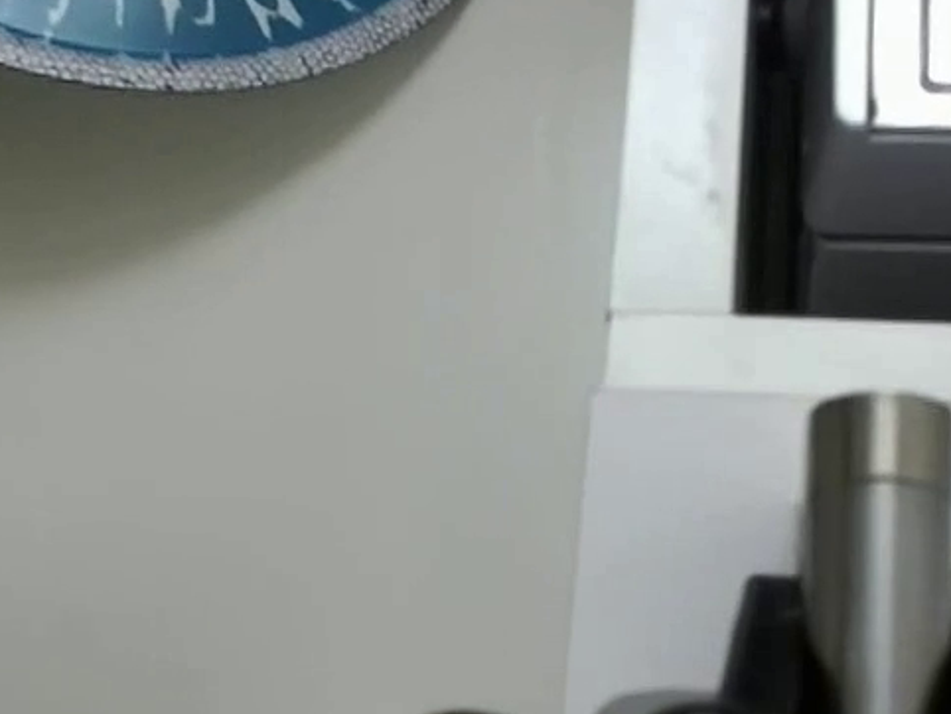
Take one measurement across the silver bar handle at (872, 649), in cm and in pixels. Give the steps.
True size ≈ 1.3 cm
Endpoints: (817, 649), (946, 649)
Apparent size = 946 - 817 = 129 px
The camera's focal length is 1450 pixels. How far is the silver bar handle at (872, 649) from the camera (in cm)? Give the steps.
Depth = focal length · true size / apparent size = 1450 · 1.3 / 129 = 14.6 cm
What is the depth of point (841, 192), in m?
0.253
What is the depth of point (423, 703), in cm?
57.8
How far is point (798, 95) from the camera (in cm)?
27.0
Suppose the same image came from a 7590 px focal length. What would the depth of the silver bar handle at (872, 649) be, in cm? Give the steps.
Depth = focal length · true size / apparent size = 7590 · 1.3 / 129 = 76.5 cm
